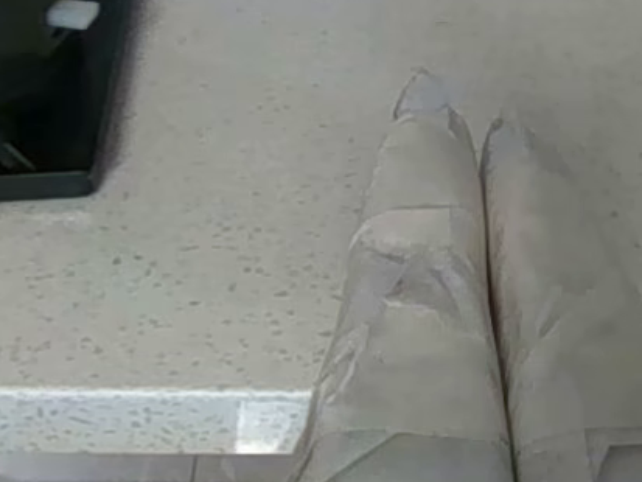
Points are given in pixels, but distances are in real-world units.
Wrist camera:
* **straight-line distance the spot at (277, 140) to the spot at (223, 86):** 5.2 centimetres
* **estimated 3D distance, the spot at (308, 293) to the spot at (412, 20):** 20.4 centimetres
* **the spot at (223, 86) depth estimate:** 49.5 centimetres
